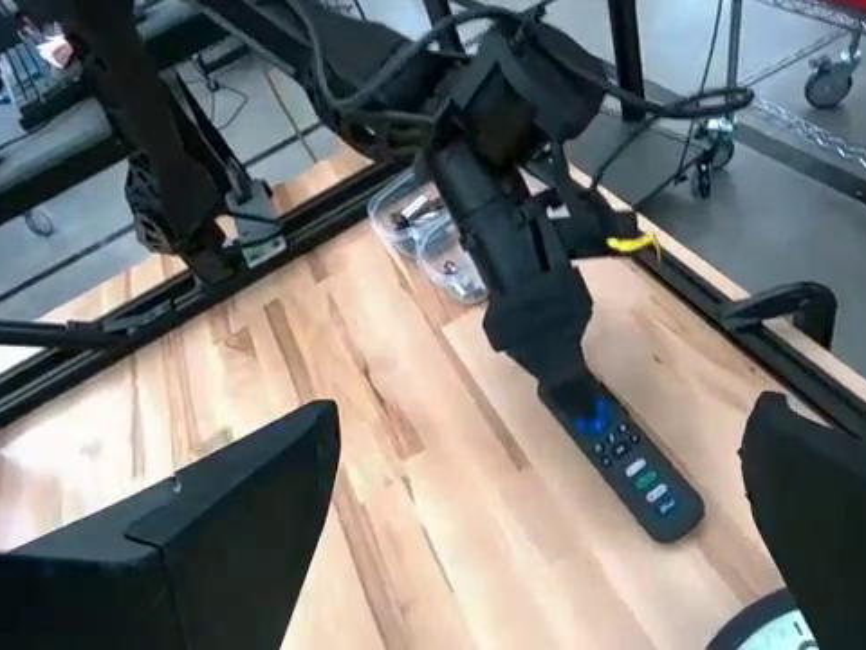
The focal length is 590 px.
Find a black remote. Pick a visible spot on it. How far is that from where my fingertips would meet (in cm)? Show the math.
Where the fingertips would meet: at (537, 424), depth: about 10.9 cm
Black remote: at (661, 499), depth: about 38.0 cm
Forward = object depth - fingertip depth = 38.0 - 10.9 = 27.1 cm
Right of the fingertips: about 10.7 cm
Down from the fingertips: about 9.5 cm
Distance = sqrt(forward^2 + right^2 + down^2) = sqrt(27.1^2 + 10.7^2 + 9.5^2) = 30.6 cm
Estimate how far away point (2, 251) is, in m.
2.730
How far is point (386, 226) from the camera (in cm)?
64.5
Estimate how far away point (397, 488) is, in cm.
46.8
